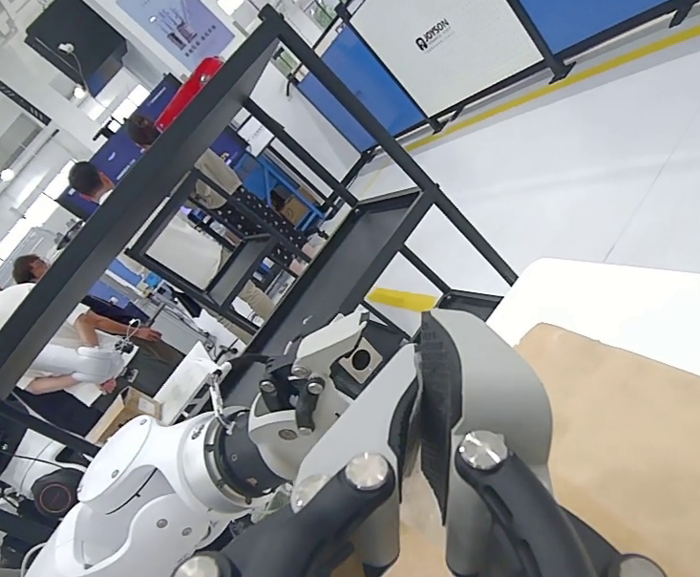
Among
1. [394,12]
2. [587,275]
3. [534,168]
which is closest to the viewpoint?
[587,275]

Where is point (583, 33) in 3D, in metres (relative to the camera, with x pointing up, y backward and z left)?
(1.168, -1.994, -1.049)

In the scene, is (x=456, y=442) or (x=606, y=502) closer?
(x=456, y=442)

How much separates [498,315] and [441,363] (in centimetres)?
59.8

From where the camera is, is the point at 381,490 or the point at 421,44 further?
the point at 421,44

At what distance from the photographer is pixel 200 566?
7.0 cm

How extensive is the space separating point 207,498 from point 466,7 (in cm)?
260.1

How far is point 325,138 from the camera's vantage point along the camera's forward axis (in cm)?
368.2

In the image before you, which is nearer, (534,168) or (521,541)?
(521,541)

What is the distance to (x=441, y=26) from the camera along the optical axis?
8.229 ft

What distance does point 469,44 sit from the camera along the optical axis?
2.49 m

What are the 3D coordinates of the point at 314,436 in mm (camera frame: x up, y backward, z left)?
(-94, -296, 23)

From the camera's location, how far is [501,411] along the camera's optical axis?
0.09 meters

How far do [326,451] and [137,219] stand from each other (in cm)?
79.7

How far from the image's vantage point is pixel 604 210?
139.6cm

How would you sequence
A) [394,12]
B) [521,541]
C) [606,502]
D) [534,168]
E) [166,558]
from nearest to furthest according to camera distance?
[521,541] < [606,502] < [166,558] < [534,168] < [394,12]

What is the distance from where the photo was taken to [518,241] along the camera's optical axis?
1656 millimetres

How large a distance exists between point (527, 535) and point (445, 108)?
3.21 m

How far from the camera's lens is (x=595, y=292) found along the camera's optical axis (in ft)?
1.75

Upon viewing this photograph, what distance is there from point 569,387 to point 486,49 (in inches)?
102.80

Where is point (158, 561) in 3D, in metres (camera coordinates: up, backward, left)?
(-0.194, -0.345, 0.136)

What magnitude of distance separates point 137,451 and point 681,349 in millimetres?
469

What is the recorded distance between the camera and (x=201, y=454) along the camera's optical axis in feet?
1.07
